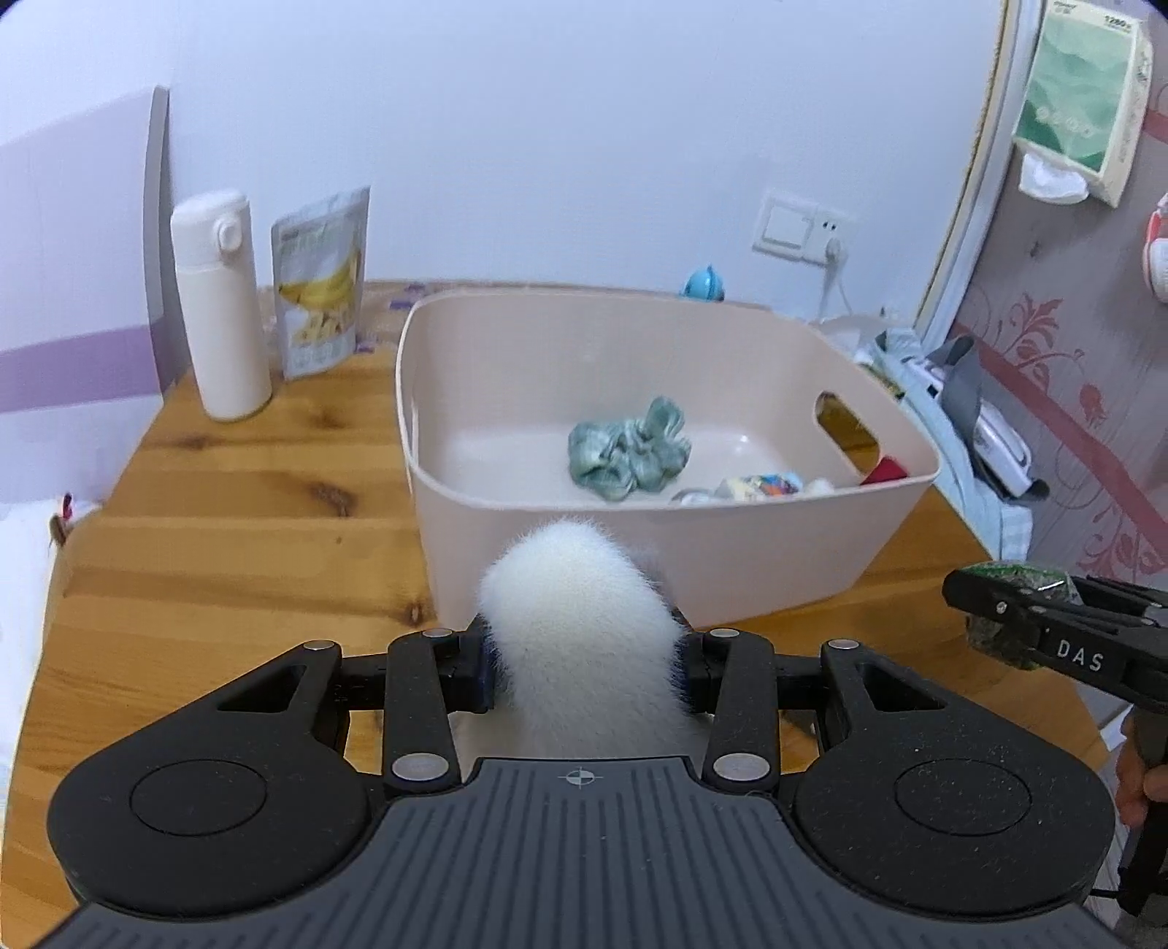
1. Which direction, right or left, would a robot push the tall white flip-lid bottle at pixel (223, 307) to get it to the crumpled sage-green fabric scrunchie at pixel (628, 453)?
right
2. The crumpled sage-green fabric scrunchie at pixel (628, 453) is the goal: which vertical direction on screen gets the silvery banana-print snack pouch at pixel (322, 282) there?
down
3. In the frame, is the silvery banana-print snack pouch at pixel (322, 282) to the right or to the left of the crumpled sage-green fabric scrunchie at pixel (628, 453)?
left
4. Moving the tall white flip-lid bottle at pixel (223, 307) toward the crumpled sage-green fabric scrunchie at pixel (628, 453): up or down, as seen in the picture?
down
